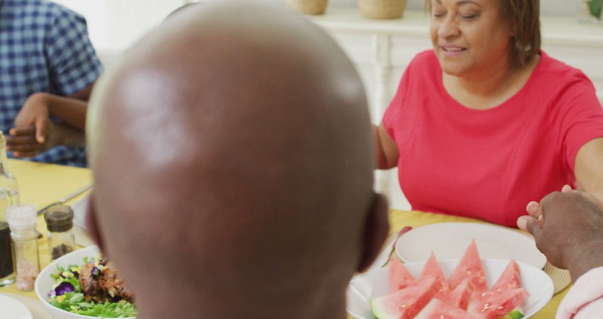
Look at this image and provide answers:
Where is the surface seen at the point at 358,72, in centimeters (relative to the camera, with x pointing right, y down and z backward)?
(3, -5, -42)

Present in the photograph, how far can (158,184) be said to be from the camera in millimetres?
380

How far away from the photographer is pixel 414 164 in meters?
1.95

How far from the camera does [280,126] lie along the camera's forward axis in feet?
1.22

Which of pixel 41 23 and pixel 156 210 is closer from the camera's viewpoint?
pixel 156 210

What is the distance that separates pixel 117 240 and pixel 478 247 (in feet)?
3.77

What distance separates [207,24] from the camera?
1.28ft

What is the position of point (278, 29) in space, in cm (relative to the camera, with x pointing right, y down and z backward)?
(-1, -7, -39)

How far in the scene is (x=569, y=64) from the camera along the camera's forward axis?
293 centimetres

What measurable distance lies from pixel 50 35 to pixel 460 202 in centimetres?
148

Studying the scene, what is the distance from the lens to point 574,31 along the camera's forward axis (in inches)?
116

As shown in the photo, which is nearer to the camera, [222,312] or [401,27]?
[222,312]

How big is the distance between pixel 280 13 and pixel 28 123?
73.3 inches

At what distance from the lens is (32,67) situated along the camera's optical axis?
2.40 metres

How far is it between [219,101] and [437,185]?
1.57 metres

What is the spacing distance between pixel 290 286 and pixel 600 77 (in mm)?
2825

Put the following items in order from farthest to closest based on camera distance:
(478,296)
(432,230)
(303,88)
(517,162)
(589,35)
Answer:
(589,35)
(517,162)
(432,230)
(478,296)
(303,88)

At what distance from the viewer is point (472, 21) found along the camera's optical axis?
1827mm

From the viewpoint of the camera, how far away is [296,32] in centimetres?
39

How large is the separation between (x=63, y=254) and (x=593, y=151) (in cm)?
119

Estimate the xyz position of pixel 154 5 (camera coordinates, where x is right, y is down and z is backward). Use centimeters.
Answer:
(-82, -85, -390)

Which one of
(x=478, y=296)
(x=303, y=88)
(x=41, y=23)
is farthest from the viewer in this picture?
(x=41, y=23)

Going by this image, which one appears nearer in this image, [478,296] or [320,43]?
[320,43]
